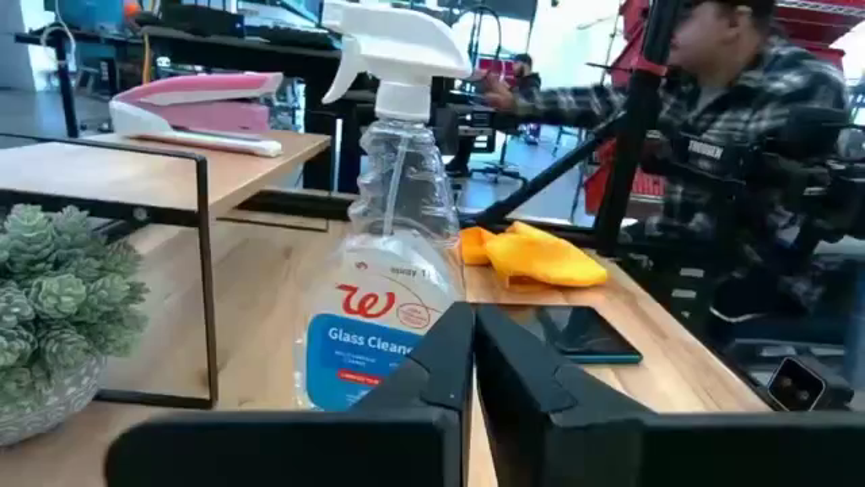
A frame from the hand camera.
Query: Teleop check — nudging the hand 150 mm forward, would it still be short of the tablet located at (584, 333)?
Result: yep
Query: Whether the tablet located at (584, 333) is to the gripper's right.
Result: yep
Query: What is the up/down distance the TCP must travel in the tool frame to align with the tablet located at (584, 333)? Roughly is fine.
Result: You need 205 mm down.
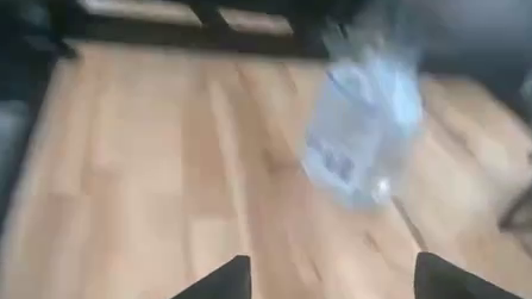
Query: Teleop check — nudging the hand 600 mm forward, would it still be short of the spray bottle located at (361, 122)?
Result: nope
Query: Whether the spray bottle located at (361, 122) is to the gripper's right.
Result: yep
